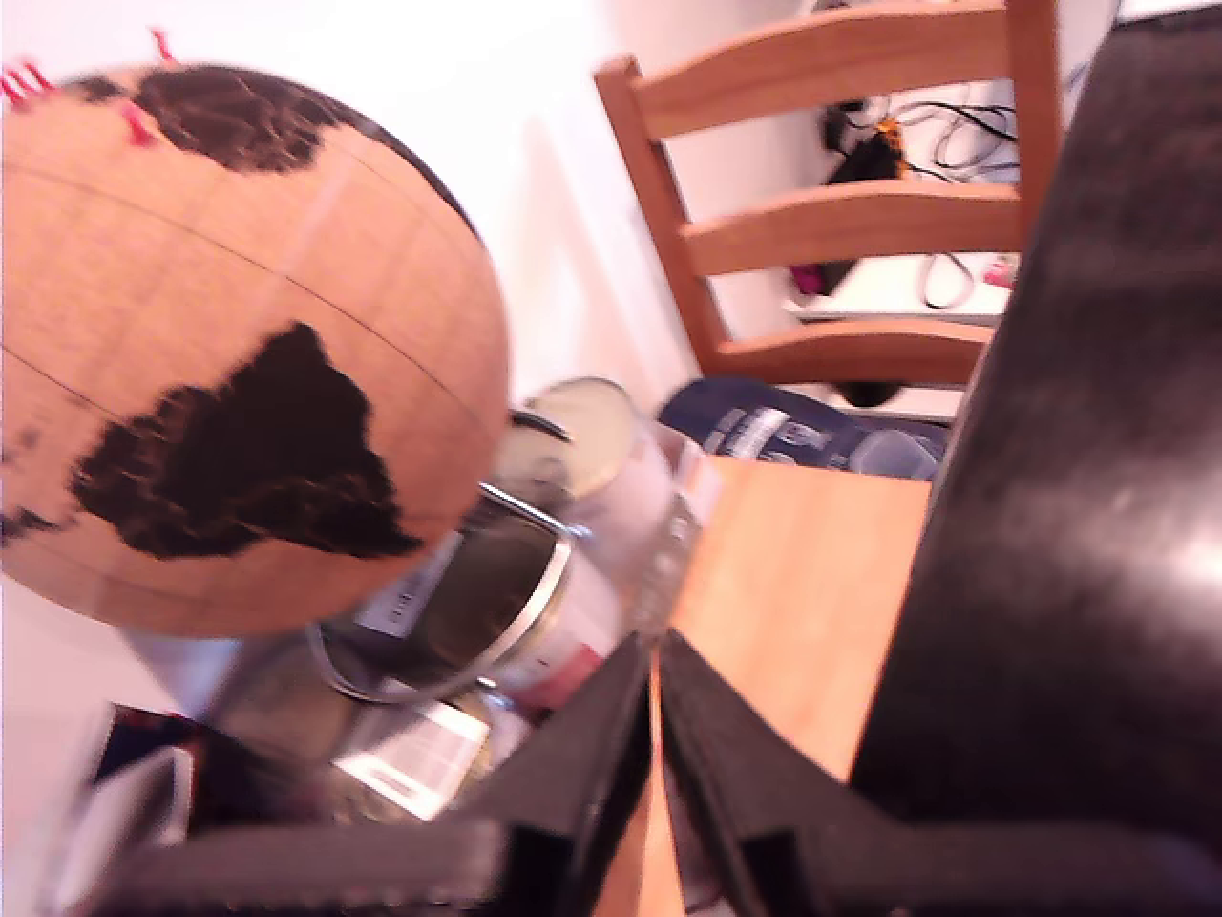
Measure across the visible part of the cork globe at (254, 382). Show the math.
True size ≈ 23.7 cm
Edge pixels: (253, 635), (257, 72)
Size in pixels = √((257 − 253)² + (635 − 72)²) = 563 px
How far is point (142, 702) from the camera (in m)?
0.541
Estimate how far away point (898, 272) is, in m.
1.290
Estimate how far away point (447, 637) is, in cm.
52.2
